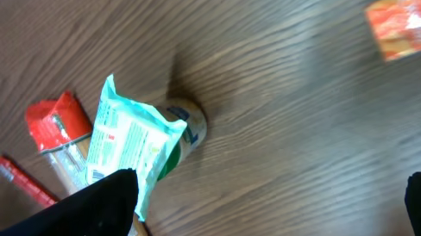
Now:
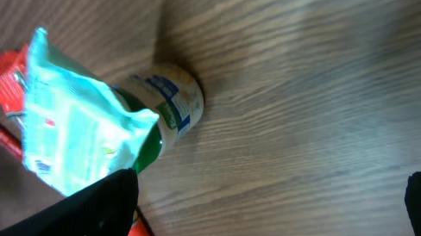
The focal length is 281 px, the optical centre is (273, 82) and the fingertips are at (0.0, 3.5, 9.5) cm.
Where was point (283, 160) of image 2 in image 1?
[268, 164]
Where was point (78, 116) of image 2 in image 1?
[135, 129]
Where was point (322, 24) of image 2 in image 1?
[286, 61]
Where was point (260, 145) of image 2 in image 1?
[250, 154]
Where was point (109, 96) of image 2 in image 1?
[155, 114]
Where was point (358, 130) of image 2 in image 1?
[319, 133]
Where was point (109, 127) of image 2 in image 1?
[156, 133]
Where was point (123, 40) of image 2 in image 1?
[144, 83]
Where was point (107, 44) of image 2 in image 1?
[130, 87]
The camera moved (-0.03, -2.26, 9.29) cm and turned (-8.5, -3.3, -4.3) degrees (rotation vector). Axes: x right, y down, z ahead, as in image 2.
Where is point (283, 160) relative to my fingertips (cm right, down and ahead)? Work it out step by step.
Same point in image 1: (268, 164)
Lens distortion: small
Without the rotation = (268, 164) rotated by (8.5, 3.3, 4.3) degrees = (280, 120)
Disparity in y = 120 - 160 = -40 px
Pixels from centre = 120 - 82 = 38 px
Depth = (focal length * move down - pixels from centre * move ahead) / disparity = (281 * (-2.26) - 38 * 9.29) / (-40) = (-635.06 - 353.02) / (-40) = -988.08 / (-40) = 24.7 cm
Right of the camera = (x - centre x) * depth / focal length = (283 - 273) * 24.7 / 281 = 0.9 cm
Down from the camera = (y - centre y) * depth / focal length = (160 - 82) * 24.7 / 281 = 6.9 cm
Offset = (right, down, depth) - fingertips = (0.9, 6.9, 24.7) - (0.0, 3.5, 9.5) = (0.9, 3.4, 15.2) cm
Would closing now pinch that exact spot? no
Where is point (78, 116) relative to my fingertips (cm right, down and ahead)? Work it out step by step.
Same point in image 1: (135, 129)
Lens distortion: small
Without the rotation = (135, 129) rotated by (8.5, 3.3, 4.3) degrees = (154, 77)
Disparity in x = 154 - 78 = 76 px
Pixels from centre = 154 - 273 = -119 px
Depth = (focal length * move right - pixels from centre * move ahead) / disparity = (281 * (-0.03) - (-119) * 9.29) / 76 = (-8.43 - (-1105.51)) / 76 = 1097.08 / 76 = 14.4 cm
Right of the camera = (x - centre x) * depth / focal length = (78 - 273) * 14.4 / 281 = -10.0 cm
Down from the camera = (y - centre y) * depth / focal length = (116 - 82) * 14.4 / 281 = 1.7 cm
Offset = (right, down, depth) - fingertips = (-10.0, 1.7, 14.4) - (0.0, 3.5, 9.5) = (-10.0, -1.8, 4.9) cm
Would closing now pinch that exact spot? no
